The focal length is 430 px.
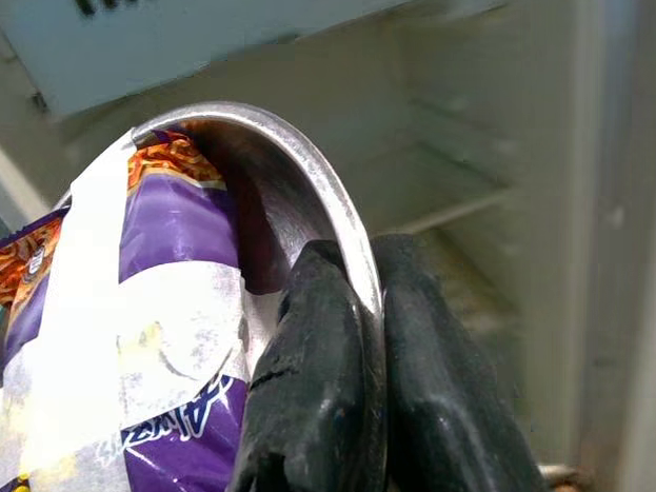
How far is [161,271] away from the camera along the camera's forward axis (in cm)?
10.8

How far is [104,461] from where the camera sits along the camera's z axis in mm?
89

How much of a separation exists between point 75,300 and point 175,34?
22.3 centimetres

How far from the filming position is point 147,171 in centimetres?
12.7

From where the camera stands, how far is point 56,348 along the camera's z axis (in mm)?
109

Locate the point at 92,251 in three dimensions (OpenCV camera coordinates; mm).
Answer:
(-68, 2, 123)

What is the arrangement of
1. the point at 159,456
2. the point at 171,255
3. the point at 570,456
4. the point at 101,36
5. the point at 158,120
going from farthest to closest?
the point at 570,456 → the point at 101,36 → the point at 158,120 → the point at 171,255 → the point at 159,456

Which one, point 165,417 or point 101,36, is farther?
point 101,36

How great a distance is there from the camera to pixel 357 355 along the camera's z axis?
0.200 feet

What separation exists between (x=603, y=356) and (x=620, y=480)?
173 millimetres

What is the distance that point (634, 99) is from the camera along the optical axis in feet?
0.887

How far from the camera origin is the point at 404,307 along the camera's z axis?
6.8 centimetres

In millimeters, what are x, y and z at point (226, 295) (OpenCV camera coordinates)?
(-25, 12, 105)

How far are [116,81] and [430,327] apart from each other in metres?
0.298

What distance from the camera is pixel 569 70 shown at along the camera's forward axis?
0.997 ft

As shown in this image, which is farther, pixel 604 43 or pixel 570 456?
pixel 570 456

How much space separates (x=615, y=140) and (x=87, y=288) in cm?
32.8

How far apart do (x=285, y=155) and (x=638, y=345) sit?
36.9cm

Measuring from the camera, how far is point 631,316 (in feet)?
1.123

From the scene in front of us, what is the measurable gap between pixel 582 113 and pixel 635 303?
0.510 feet

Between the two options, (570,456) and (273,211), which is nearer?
(273,211)

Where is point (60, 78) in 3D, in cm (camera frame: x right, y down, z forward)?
(-17.6, -11.0, 27.9)

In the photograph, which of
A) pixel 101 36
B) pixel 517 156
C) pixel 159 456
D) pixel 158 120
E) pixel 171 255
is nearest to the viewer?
pixel 159 456
